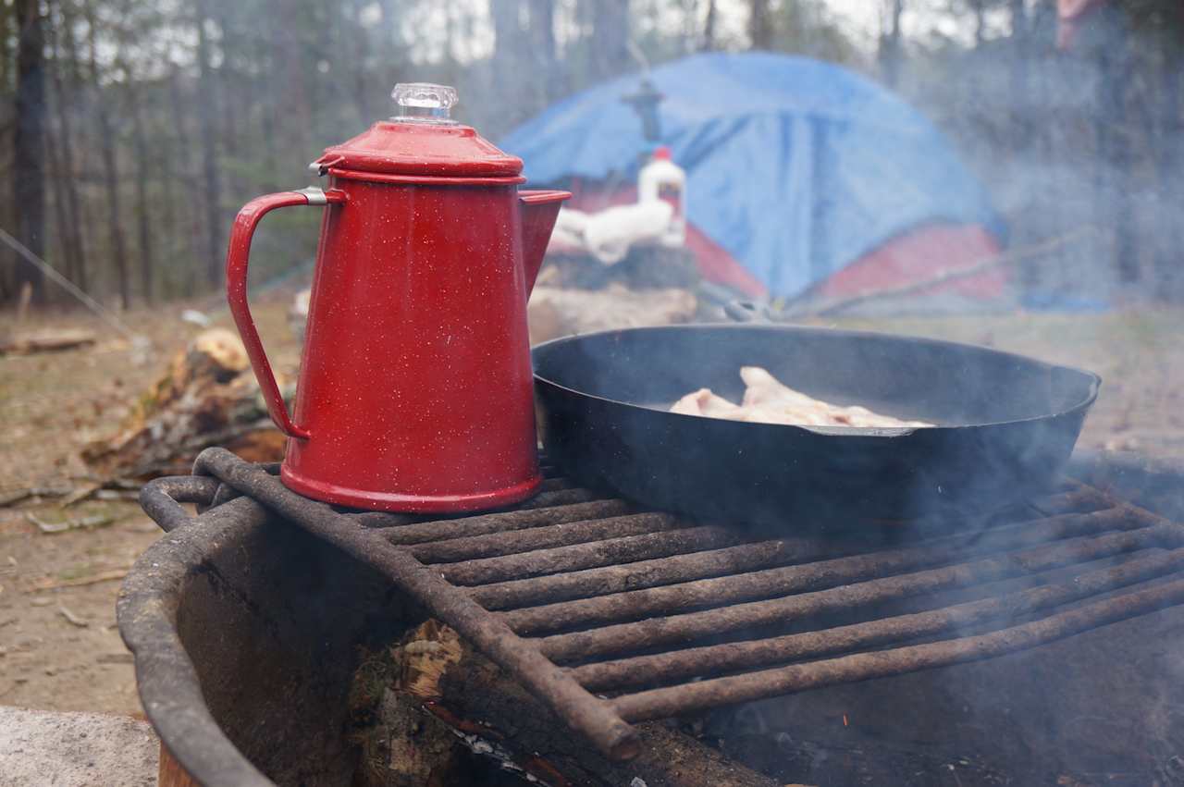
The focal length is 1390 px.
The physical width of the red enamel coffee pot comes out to 16.3 centimetres.
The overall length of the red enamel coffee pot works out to 23.8 centimetres.
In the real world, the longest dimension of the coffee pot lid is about 10.8 centimetres.
